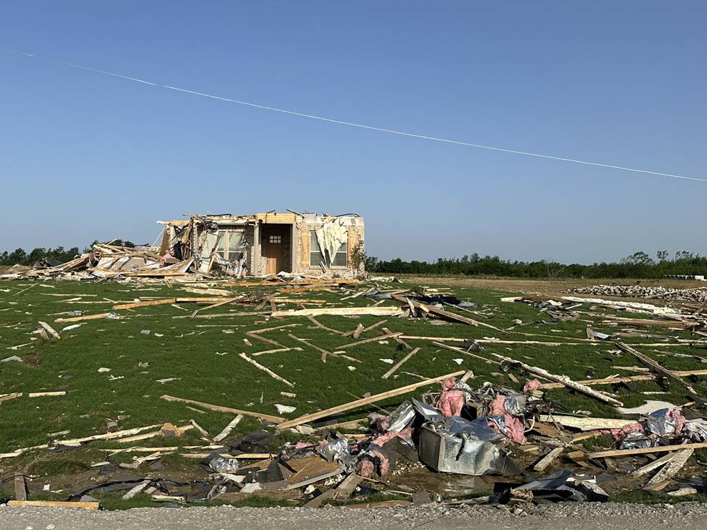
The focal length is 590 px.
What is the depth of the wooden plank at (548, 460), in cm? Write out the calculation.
Edges: (535, 471), (562, 447)
Actual size ≈ 44.9 cm
Size in the image = √((562 − 535)² + (471 − 447)²) = 36 px
Depth = focal length × actual size ÷ size in the image = 590 × 44.9 ÷ 36 = 735.9 cm
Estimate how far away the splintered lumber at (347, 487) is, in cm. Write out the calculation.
Edges: (358, 475), (335, 500)
Actual size ≈ 36.5 cm
Size in the image = √((358 − 335)² + (500 − 475)²) = 34 px
Depth = focal length × actual size ÷ size in the image = 590 × 36.5 ÷ 34 = 633.4 cm
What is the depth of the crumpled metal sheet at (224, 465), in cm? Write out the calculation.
Edges: (208, 462), (239, 467)
Actual size ≈ 37.3 cm
Size in the image = √((239 − 208)² + (467 − 462)²) = 31 px
Depth = focal length × actual size ÷ size in the image = 590 × 37.3 ÷ 31 = 709.9 cm
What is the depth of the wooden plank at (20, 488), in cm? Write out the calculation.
Edges: (19, 473), (22, 501)
Actual size ≈ 29.6 cm
Size in the image = √((22 − 19)² + (501 − 473)²) = 28 px
Depth = focal length × actual size ÷ size in the image = 590 × 29.6 ÷ 28 = 623.7 cm
